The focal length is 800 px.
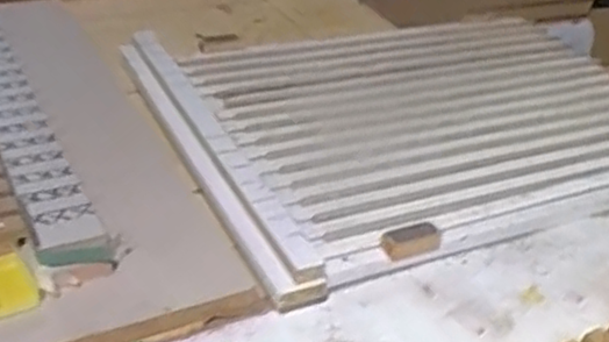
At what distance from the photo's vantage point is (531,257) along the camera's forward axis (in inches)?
30.34

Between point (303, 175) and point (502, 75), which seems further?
point (502, 75)

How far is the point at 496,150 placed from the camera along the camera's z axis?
909 millimetres

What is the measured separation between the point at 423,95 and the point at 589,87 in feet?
0.779

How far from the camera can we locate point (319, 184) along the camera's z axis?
83.0cm

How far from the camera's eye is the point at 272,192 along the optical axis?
780 mm

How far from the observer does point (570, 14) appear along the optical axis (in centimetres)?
183.4

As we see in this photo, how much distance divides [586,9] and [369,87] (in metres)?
1.050

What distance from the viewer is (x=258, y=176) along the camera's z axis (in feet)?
2.627

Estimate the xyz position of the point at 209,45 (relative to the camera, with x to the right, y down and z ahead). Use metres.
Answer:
(-0.127, -0.169, 1.086)

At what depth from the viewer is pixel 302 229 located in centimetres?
74.1

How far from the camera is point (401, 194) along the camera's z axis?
81.7 centimetres

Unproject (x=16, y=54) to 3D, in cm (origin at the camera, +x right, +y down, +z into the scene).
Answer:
(-33.0, -13.4, 93.9)

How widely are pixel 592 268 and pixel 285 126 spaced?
37.4 cm

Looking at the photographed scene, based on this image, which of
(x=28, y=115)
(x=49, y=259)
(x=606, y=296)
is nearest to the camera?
(x=49, y=259)

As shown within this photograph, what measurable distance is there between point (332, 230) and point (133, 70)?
0.381 m

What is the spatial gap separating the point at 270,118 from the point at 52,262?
0.353 meters

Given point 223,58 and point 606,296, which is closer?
point 606,296

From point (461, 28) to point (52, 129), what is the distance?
2.199ft

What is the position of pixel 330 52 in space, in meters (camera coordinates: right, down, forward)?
(0.036, -0.162, 1.096)

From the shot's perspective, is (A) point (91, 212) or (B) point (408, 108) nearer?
(A) point (91, 212)

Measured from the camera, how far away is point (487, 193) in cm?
82.8

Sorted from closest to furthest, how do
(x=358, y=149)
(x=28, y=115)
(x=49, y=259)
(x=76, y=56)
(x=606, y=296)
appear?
(x=49, y=259), (x=606, y=296), (x=28, y=115), (x=358, y=149), (x=76, y=56)
